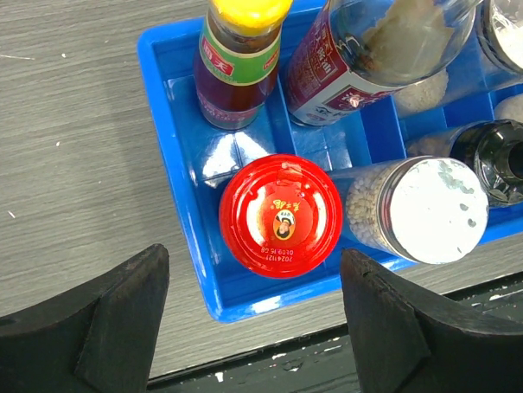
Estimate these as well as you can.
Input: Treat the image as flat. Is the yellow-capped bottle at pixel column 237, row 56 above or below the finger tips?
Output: above
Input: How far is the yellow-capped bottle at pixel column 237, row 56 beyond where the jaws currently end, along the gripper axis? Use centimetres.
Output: 7.8 cm
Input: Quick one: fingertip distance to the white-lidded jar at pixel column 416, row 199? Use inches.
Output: 3.8 in
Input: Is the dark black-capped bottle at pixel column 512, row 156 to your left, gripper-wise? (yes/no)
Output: no
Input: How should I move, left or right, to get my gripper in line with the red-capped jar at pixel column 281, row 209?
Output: right
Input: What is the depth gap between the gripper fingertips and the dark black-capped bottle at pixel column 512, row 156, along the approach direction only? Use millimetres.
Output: 90 mm
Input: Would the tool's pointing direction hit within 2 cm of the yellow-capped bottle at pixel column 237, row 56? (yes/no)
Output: no
